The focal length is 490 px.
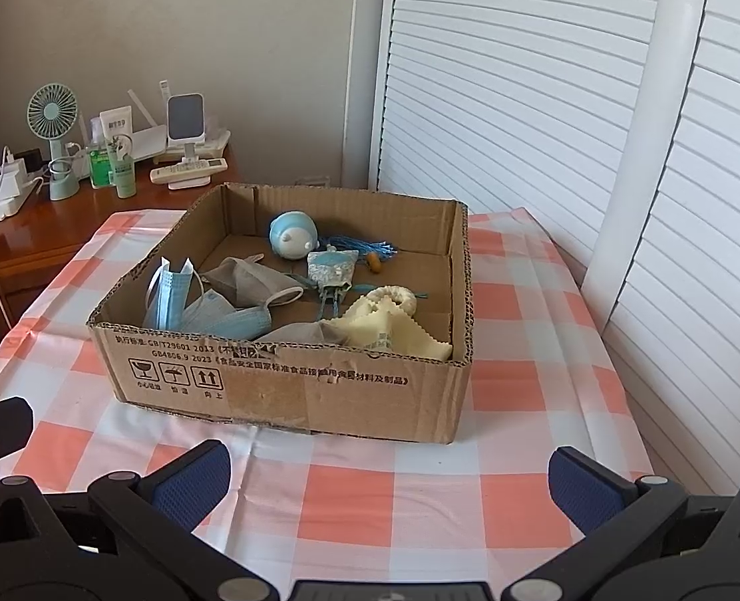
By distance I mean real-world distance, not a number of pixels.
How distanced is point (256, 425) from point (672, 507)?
0.300m

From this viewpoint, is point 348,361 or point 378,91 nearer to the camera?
point 348,361

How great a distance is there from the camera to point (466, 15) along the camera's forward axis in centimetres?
68.1

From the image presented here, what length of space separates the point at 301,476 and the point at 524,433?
0.159 m

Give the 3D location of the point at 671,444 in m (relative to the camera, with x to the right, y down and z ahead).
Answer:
(0.296, 0.137, 0.408)

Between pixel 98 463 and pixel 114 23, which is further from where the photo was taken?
pixel 114 23

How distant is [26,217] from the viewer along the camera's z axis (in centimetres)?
71.7

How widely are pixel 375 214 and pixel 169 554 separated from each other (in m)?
0.457

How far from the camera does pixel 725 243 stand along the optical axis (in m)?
0.328

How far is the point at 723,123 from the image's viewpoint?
0.306 meters

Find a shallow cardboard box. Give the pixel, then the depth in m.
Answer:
[289, 393], 0.308 m

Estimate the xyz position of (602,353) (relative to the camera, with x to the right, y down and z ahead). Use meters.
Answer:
(0.209, 0.045, 0.411)

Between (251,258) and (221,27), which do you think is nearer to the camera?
(251,258)

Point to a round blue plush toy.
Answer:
(292,233)

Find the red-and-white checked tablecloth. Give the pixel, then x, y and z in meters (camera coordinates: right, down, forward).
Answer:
[394, 496], at (0.015, 0.123, 0.295)

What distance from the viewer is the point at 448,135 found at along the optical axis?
0.815m

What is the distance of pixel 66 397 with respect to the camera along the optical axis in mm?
344

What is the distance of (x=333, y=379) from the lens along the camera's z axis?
297mm

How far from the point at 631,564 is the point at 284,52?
1.098 metres

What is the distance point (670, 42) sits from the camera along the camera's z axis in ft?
1.079

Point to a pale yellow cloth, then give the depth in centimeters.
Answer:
[388, 320], 36.9 centimeters

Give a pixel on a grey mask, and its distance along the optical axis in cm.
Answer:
(247, 280), 40.0 cm
